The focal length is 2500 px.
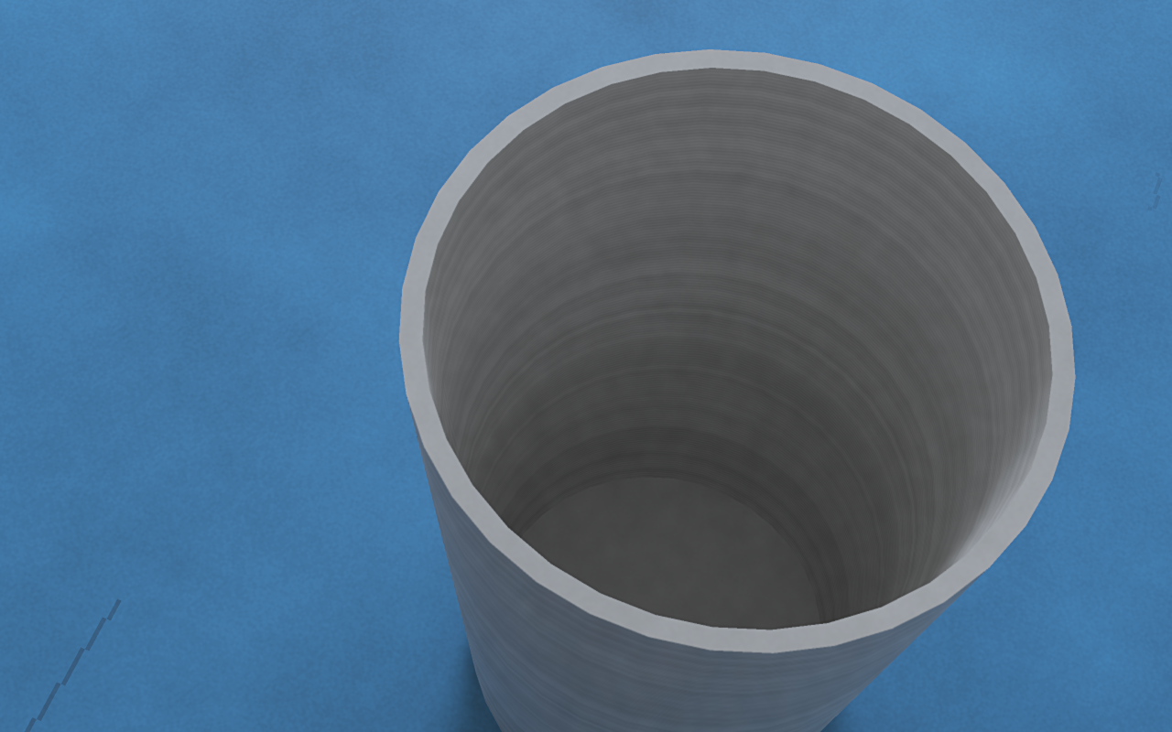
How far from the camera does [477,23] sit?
0.475 metres

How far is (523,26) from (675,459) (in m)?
0.099

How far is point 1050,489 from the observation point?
44.0 cm

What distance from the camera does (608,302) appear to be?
1.257 ft

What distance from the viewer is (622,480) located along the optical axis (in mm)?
430

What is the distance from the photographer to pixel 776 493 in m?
0.420

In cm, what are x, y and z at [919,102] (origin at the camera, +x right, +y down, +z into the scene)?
(6.3, -5.0, 47.5)

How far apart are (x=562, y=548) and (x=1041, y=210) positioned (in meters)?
0.115

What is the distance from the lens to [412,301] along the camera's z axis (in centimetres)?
32.2

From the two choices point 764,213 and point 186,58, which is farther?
point 186,58

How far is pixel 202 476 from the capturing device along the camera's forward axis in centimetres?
42.8

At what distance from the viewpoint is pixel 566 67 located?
47.2 centimetres

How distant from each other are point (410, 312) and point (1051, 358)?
8.3 cm

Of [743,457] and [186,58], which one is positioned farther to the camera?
[186,58]

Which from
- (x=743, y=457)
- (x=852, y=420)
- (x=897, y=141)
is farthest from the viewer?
(x=743, y=457)

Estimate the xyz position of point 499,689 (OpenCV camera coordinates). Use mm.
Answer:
(-13, 50, 383)

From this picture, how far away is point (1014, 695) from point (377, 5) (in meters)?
0.175
